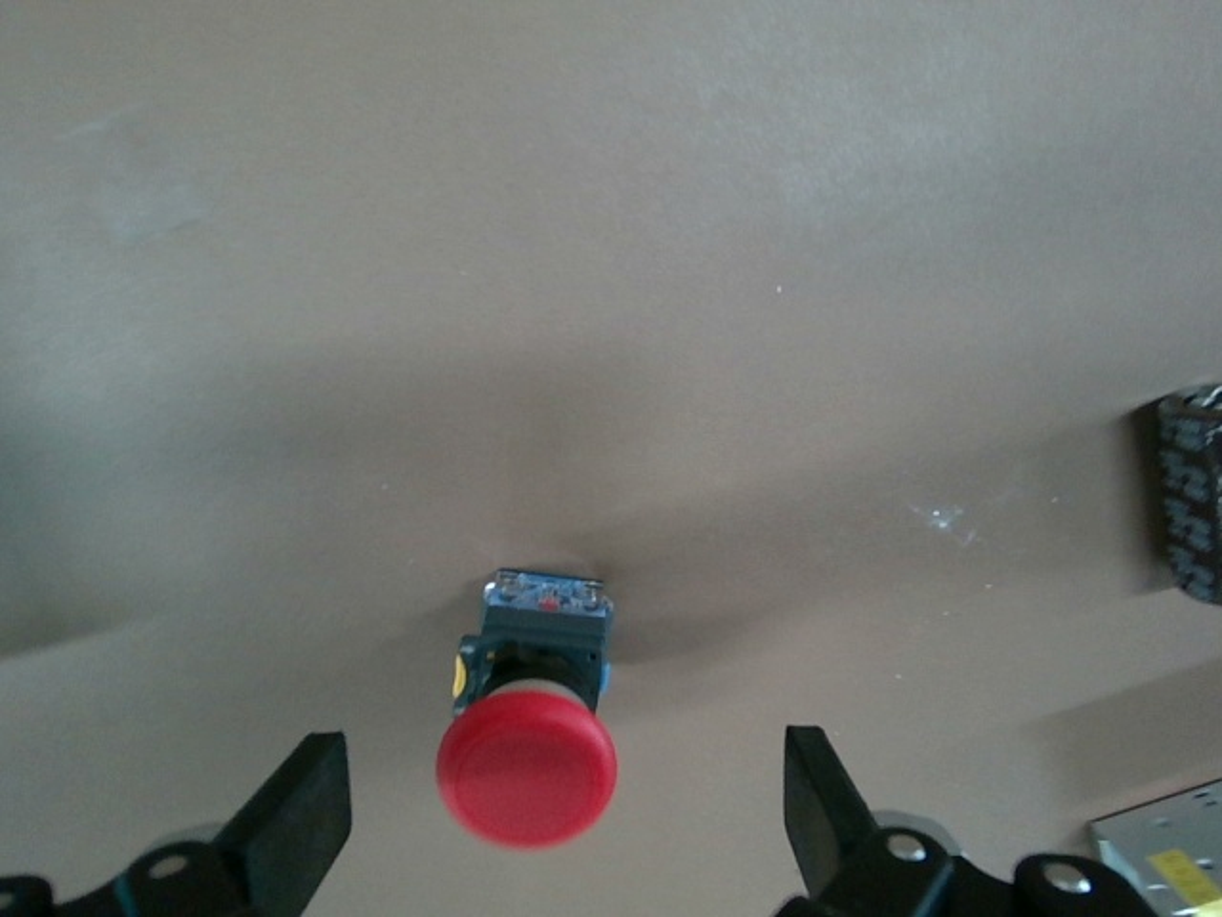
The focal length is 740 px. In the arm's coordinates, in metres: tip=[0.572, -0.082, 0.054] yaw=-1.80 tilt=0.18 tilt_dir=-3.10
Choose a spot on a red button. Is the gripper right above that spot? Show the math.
Red button: pixel (526, 767)
Spot straight below the gripper: (570, 746)
Gap right in the picture ≈ -0.010 m
Gap up in the picture ≈ 0.002 m
Picture right, in the arm's axes = (cos(yaw), sin(yaw)) = (cos(-1.80), sin(-1.80)) = (-0.227, -0.974)
Picture up, in the arm's axes = (-sin(yaw), cos(yaw)) = (0.974, -0.227)
Move = gap right * picture right + gap up * picture up = -0.010 * (-0.227, -0.974) + 0.002 * (0.974, -0.227) = (0.004, 0.009) m
Target = tip + move = (0.572, -0.082) + (0.004, 0.009) = (0.576, -0.073) m
Distance to move = sqrt(0.004^2 + 0.009^2) = 0.010 m
Lined up (within 0.02 m)? 0.010 < 0.02, so yes
